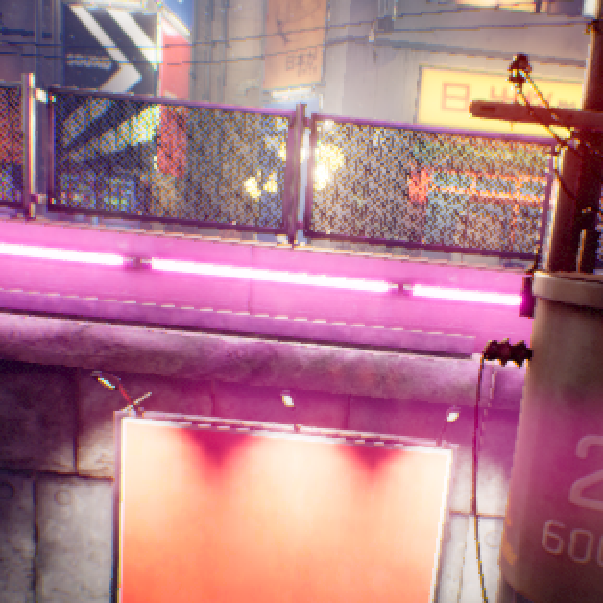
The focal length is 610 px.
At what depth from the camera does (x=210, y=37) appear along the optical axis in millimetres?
21887

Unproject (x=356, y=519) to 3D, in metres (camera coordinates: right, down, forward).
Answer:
(0.46, 1.78, 4.83)

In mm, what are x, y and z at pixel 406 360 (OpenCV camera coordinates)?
(909, 511, 5105)

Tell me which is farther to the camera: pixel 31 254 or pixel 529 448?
pixel 31 254

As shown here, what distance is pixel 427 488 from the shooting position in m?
4.72

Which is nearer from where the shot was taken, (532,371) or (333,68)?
(532,371)

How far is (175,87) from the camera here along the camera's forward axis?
20369 mm

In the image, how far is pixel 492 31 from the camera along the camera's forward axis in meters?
15.0

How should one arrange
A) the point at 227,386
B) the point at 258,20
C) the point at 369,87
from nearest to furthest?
the point at 227,386 → the point at 369,87 → the point at 258,20

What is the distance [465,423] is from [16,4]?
63.8 ft

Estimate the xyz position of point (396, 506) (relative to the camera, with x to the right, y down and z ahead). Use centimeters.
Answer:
(78, 166, 477)

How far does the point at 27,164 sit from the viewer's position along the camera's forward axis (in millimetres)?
6263

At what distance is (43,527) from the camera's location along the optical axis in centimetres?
599

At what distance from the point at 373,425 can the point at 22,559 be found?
3604mm

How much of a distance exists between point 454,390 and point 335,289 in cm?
143

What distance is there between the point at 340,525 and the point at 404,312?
1967 millimetres

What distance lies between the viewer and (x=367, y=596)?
16.0 ft

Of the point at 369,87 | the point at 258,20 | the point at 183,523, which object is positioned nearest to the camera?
the point at 183,523

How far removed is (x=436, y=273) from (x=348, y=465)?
1915 millimetres

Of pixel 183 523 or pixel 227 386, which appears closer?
pixel 183 523

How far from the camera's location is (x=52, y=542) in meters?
6.00

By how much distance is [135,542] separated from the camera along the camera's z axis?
513 cm

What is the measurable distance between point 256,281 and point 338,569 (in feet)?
8.60
